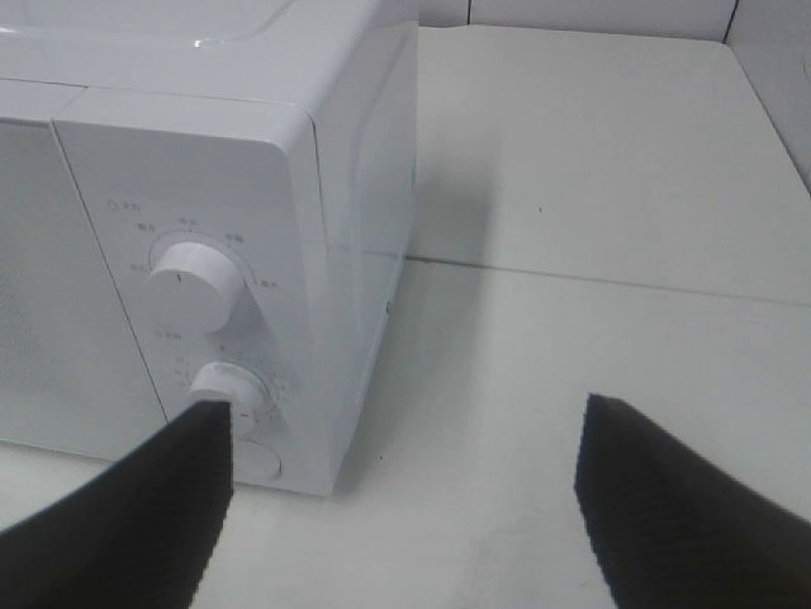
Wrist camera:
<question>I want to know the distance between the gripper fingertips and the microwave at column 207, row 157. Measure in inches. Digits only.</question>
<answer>6</answer>
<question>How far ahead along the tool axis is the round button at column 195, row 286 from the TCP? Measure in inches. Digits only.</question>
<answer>6</answer>
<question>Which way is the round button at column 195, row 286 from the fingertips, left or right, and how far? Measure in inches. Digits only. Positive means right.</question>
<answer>-3</answer>
